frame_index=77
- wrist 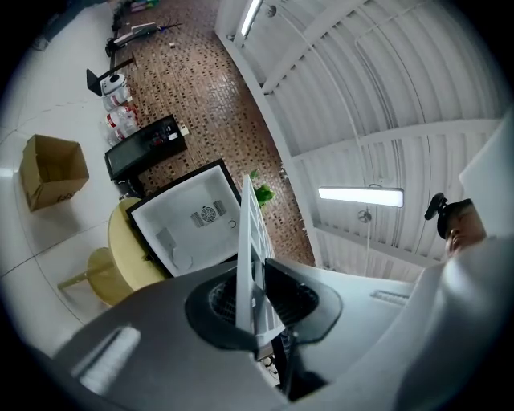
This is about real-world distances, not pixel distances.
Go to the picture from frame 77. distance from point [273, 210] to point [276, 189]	0.4 m.
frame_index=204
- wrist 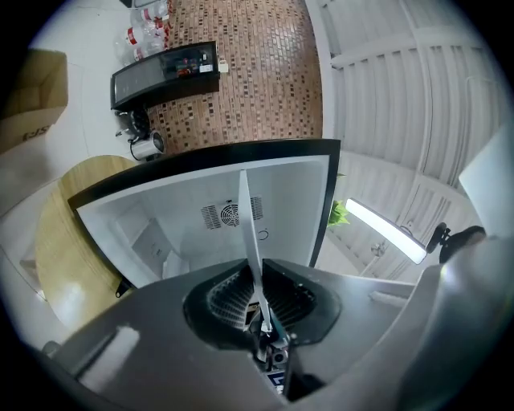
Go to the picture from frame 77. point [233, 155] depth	1.7 m.
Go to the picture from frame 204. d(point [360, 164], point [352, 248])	1.4 m.
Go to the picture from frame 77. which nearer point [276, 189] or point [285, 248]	Point [276, 189].
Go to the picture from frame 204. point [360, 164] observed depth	1.3 m.
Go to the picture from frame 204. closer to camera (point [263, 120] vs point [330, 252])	Point [263, 120].
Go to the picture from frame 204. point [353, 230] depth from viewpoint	1.7 m.
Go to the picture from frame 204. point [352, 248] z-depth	1.7 m.
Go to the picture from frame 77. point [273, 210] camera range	2.2 m.
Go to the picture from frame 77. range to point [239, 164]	1.8 m.
